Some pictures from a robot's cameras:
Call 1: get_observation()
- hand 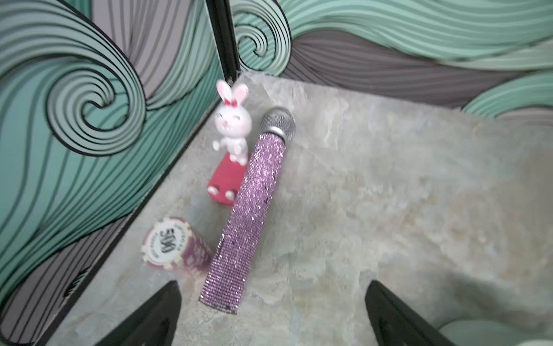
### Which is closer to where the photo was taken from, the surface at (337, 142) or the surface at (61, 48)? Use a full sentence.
Out of the surface at (337, 142) and the surface at (61, 48), closest to the camera is the surface at (61, 48).

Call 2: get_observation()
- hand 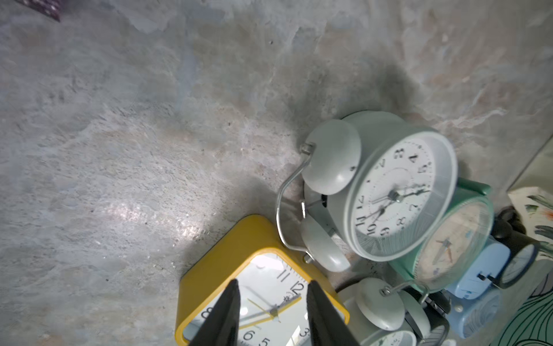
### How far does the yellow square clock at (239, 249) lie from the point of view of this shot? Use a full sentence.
The yellow square clock at (239, 249) is at a depth of 143 millimeters.

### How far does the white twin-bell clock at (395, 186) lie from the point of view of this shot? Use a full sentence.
The camera sees the white twin-bell clock at (395, 186) at a depth of 148 millimeters.

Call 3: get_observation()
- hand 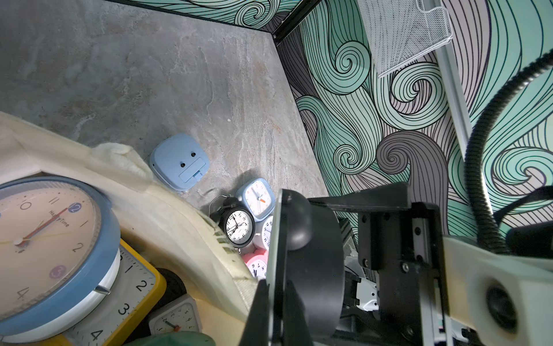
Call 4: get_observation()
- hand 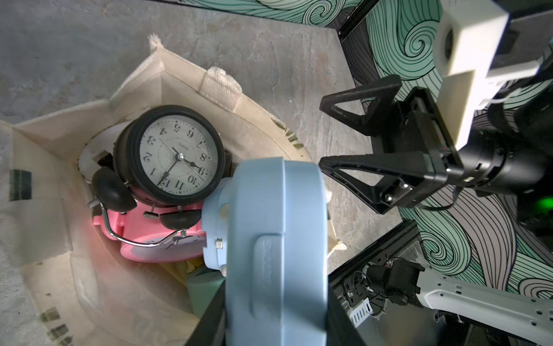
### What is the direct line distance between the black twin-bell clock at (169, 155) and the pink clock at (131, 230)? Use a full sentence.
The segment joining the black twin-bell clock at (169, 155) and the pink clock at (131, 230) has a length of 90 millimeters.

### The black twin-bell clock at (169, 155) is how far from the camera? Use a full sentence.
The range from the camera to the black twin-bell clock at (169, 155) is 168 millimeters.

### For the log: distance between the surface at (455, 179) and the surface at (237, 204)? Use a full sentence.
The distance from the surface at (455, 179) to the surface at (237, 204) is 181 millimeters.

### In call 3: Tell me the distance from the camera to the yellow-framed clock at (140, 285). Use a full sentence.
The camera is separated from the yellow-framed clock at (140, 285) by 247 millimeters.

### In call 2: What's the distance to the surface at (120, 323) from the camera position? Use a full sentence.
From where the picture was taken, the surface at (120, 323) is about 163 millimeters away.

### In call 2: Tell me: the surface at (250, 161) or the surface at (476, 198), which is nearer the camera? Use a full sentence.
The surface at (250, 161) and the surface at (476, 198) differ in depth, and the closer of them is the surface at (250, 161).

